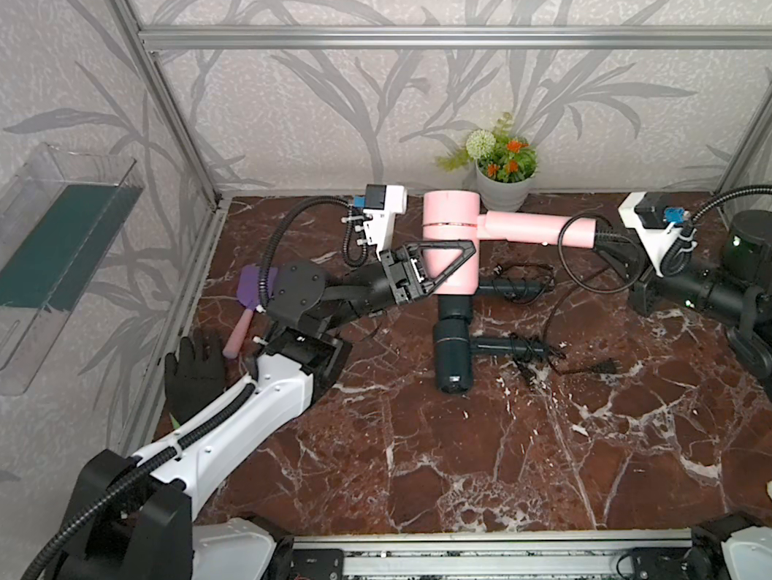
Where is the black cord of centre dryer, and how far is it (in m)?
(499, 267), 1.081 m
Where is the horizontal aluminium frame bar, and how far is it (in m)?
(766, 35), 0.983 m
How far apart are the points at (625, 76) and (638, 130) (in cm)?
14.7
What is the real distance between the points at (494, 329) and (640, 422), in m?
0.29
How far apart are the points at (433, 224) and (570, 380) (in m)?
0.48
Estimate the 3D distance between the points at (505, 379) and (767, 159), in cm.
72.6
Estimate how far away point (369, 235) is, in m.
0.64
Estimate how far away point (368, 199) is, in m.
0.63
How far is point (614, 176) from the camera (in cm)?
124.8
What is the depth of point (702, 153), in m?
1.19
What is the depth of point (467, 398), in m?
0.93
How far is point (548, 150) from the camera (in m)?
1.19
